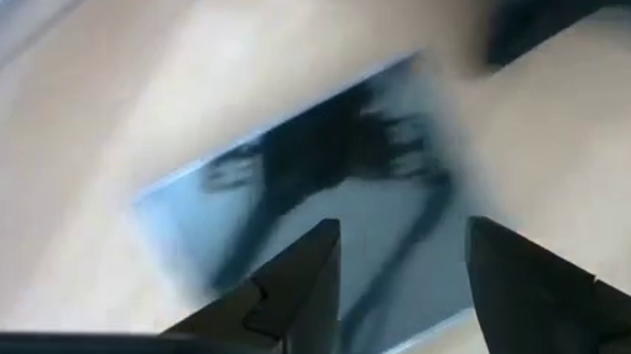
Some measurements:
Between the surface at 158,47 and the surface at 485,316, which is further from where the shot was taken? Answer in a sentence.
That would be the surface at 158,47.
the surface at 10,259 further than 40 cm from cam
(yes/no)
no
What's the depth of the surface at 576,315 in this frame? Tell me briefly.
6.1 cm, roughly.
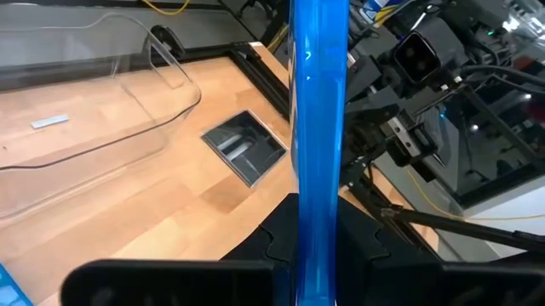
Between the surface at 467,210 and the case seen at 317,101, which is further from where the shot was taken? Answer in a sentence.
That would be the surface at 467,210.
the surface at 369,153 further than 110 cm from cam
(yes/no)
no
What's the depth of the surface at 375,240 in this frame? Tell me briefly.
6.5 cm, roughly.
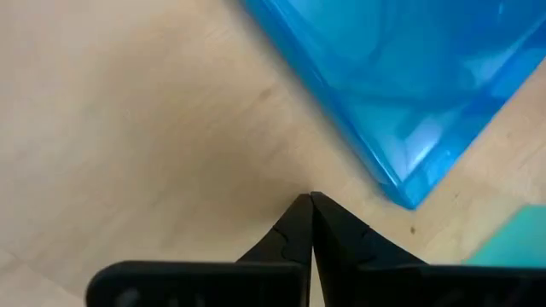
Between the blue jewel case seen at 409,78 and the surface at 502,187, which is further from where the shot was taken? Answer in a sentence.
That would be the surface at 502,187.
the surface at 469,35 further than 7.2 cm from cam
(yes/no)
yes
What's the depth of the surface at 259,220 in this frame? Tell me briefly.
10.7 cm, roughly.
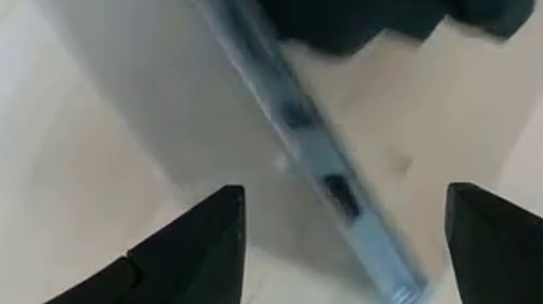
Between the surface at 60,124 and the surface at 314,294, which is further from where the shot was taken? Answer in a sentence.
That would be the surface at 314,294.
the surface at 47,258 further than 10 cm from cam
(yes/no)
yes
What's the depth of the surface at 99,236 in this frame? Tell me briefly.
24.9 cm, roughly.
